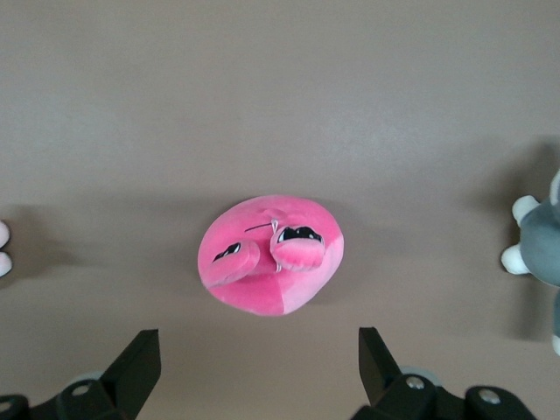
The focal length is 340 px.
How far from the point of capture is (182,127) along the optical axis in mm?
499

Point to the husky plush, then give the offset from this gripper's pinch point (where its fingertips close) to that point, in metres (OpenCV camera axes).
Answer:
(542, 254), offset (0.334, -0.006, 0.254)

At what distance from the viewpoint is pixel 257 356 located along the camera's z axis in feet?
1.759

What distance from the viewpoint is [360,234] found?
19.63 inches

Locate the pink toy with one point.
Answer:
(272, 256)

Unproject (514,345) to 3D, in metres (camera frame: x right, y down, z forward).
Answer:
(0.346, 0.200, 0.501)

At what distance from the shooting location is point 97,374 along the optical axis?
56.1cm

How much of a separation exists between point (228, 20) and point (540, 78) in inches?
17.05

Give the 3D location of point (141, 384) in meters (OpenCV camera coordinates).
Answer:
(-0.055, 0.067, 0.131)

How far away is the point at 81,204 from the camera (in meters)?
0.526

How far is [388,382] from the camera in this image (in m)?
0.113

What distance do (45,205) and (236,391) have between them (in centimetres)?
42.8

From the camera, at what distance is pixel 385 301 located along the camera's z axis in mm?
508

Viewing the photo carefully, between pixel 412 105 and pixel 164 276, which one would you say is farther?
pixel 164 276

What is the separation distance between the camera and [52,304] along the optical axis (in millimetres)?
553

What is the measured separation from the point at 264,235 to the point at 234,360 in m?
0.277

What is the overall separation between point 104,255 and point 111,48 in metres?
0.314
